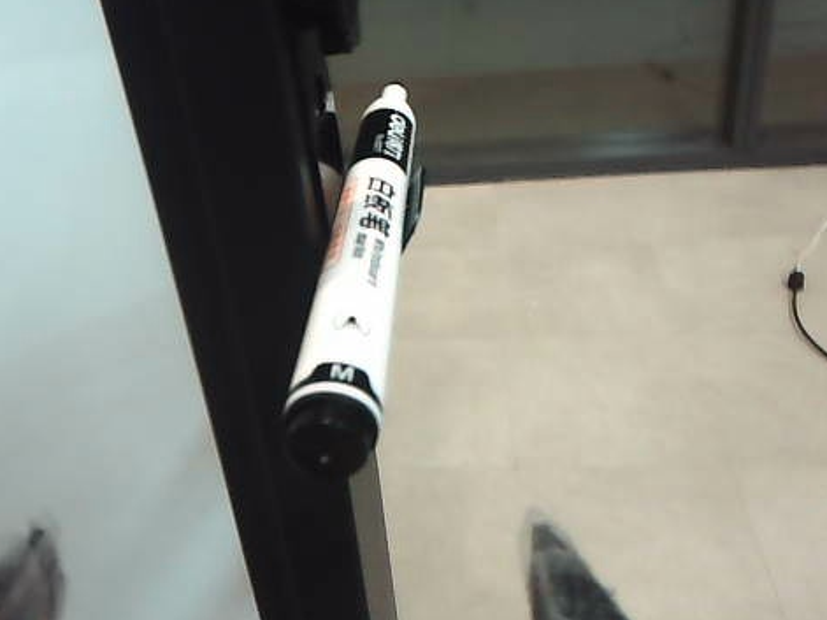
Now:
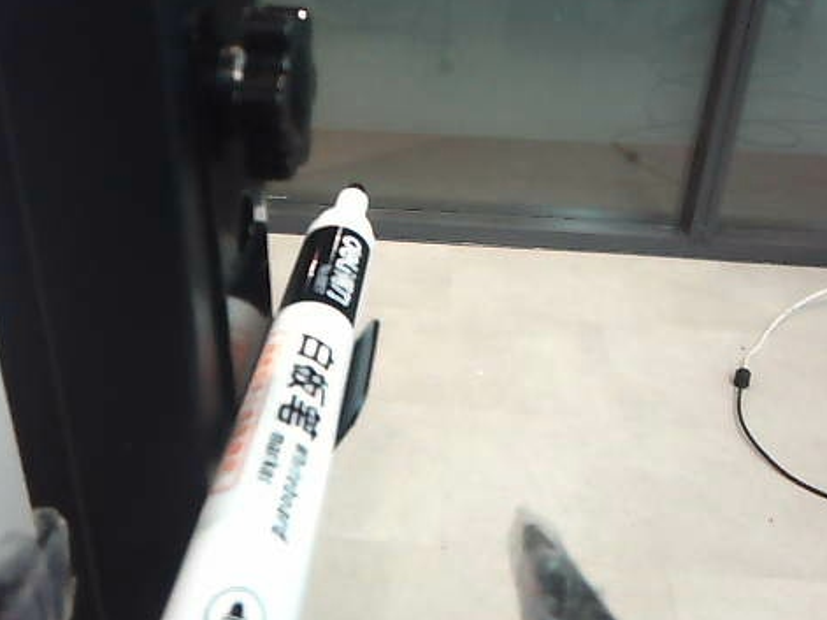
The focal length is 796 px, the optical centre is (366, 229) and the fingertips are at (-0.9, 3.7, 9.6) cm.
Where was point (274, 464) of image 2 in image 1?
[362, 249]
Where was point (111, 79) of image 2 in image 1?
out of view
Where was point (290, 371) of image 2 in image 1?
[364, 198]
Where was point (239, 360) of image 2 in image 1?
[328, 198]
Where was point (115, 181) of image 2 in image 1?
[236, 64]
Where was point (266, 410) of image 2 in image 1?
[351, 221]
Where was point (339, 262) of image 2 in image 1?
[390, 132]
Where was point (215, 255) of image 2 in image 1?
[306, 117]
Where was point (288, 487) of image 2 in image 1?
[374, 261]
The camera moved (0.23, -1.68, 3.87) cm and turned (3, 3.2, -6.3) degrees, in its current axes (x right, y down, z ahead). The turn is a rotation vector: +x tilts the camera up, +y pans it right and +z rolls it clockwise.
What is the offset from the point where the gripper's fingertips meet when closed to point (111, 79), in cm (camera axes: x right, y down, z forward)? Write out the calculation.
Match in image 1: out of view, so can't triangulate
Estimated depth ≈ 8.5 cm
Right of the camera = (x - centre x) · depth / focal length = (111 - 366) · 8.5 / 796 = -2.7 cm
Down from the camera = (y - centre y) · depth / focal length = (79 - 229) · 8.5 / 796 = -1.6 cm
From the fingertips = (right, down, depth) - fingertips = (-2.7, -1.6, 8.5) - (-0.9, 3.7, 9.6) = (-1.8, -5.3, -1.1) cm
Would the fingertips close on that exact spot? no
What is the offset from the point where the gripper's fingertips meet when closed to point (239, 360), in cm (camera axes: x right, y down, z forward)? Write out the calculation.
Match in image 1: (328, 198)
Lens distortion: small
Corrected for the turn = (328, 198) rotated by (-3, -3.2, 6.3) degrees = (285, 233)
Disparity in y = 233 - 360 = -127 px
Pixels from centre = 233 - 229 = 4 px
Depth = (focal length · move down - pixels from centre · move ahead) / disparity = (796 · (-1.68) - 4 · 3.87) / (-127) = (-1337.28 - 15.48) / (-127) = -1352.76 / (-127) = 10.7 cm
Right of the camera = (x - centre x) · depth / focal length = (239 - 366) · 10.7 / 796 = -1.7 cm
Down from the camera = (y - centre y) · depth / focal length = (360 - 229) · 10.7 / 796 = 1.8 cm
From the fingertips = (right, down, depth) - fingertips = (-1.7, 1.8, 10.7) - (-0.9, 3.7, 9.6) = (-0.8, -1.9, 1.1) cm
Would the fingertips close on that exact spot? no
